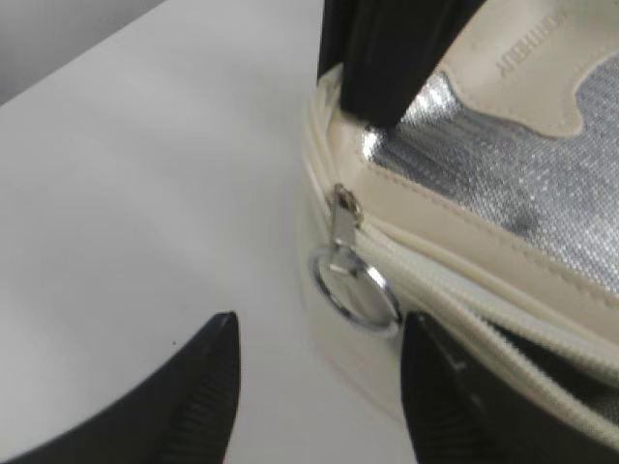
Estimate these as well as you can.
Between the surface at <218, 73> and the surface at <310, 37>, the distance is eight centimetres.
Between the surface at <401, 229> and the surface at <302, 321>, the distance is fourteen centimetres.
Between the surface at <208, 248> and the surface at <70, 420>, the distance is eleven centimetres.
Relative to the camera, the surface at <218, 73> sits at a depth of thirty-six centimetres.
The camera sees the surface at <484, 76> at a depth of fifteen centimetres.
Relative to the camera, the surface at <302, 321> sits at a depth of twenty-five centimetres.
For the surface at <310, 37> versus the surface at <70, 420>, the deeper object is the surface at <310, 37>.
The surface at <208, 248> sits twenty-eight centimetres from the camera.
